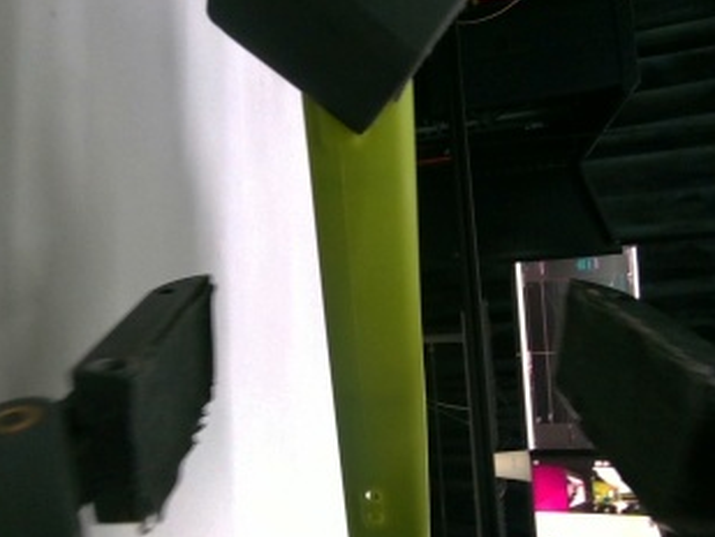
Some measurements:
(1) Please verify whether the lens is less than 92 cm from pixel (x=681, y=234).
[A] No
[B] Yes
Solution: A
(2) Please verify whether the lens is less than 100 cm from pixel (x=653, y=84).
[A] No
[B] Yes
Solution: A
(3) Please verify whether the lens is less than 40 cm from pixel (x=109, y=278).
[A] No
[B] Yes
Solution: B
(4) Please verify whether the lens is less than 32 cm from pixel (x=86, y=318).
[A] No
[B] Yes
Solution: B
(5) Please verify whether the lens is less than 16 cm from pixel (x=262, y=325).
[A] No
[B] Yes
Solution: A
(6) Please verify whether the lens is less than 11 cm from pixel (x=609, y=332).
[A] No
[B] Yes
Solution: B
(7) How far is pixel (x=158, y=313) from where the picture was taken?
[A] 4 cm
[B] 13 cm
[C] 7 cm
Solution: C
